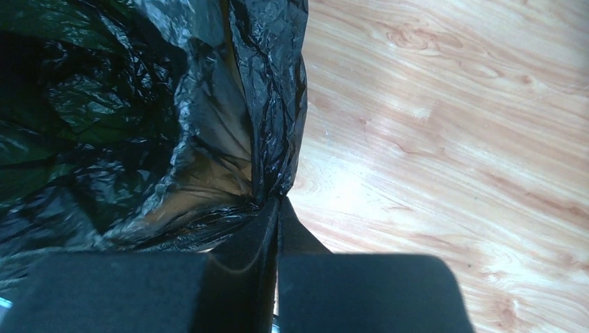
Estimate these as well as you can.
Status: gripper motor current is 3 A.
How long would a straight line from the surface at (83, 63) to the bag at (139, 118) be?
roughly 7.1 cm
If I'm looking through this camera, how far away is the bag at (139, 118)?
roughly 29.4 cm
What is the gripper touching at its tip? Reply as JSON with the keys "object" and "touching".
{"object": "gripper", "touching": "black bag"}
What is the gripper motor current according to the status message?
The gripper motor current is 3 A.
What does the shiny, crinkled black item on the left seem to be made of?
Thin plastic
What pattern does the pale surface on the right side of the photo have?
Wood grain
